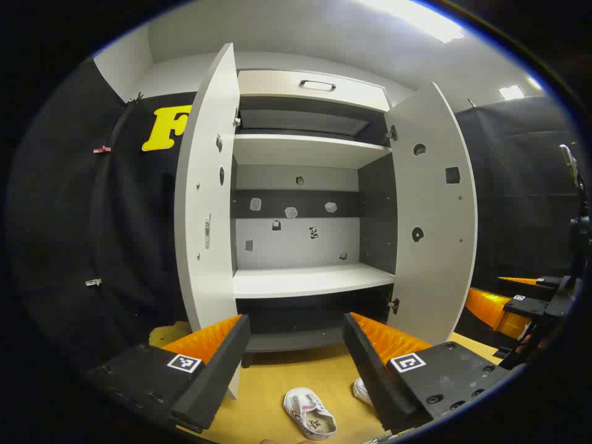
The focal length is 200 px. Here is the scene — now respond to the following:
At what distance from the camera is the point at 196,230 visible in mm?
220

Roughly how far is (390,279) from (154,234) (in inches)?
36.50

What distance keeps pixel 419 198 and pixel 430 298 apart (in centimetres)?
28.4

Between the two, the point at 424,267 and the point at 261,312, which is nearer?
the point at 424,267

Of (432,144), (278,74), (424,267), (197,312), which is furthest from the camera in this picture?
(278,74)

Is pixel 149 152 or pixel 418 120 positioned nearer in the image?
pixel 418 120

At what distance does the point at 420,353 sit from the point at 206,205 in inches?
11.58

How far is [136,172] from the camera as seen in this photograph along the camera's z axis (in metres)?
0.666

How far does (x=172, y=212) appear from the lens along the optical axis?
731 mm

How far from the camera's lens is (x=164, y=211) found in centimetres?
71.9

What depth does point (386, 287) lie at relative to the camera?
544 millimetres

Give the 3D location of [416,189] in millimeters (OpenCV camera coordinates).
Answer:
(309, -97, 432)

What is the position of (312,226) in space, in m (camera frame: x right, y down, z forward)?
(0.063, 0.018, 0.756)

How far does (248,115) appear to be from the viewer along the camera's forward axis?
0.582m

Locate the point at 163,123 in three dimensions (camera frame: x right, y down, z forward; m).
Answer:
(-0.665, -0.562, 0.701)

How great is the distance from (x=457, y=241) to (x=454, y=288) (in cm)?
11.4

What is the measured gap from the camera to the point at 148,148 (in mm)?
682

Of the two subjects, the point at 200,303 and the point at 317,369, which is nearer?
the point at 200,303

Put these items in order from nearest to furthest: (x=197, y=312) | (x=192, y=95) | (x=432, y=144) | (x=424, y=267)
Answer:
(x=197, y=312), (x=432, y=144), (x=424, y=267), (x=192, y=95)

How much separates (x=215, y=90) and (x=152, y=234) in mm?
754

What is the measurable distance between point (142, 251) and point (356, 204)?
3.185ft

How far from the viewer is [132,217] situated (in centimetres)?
66.1

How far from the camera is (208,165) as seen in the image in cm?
26.3
